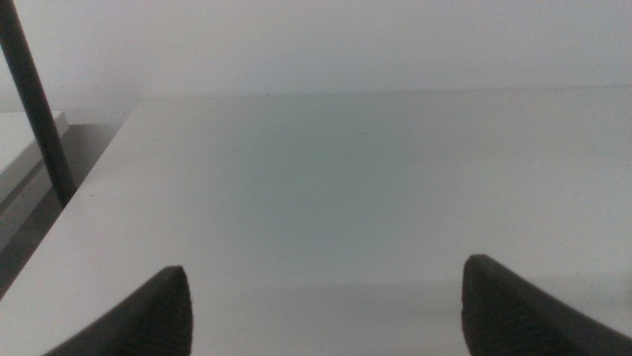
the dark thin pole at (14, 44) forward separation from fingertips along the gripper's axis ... 30.0 cm
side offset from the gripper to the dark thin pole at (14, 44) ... 26.3 cm left
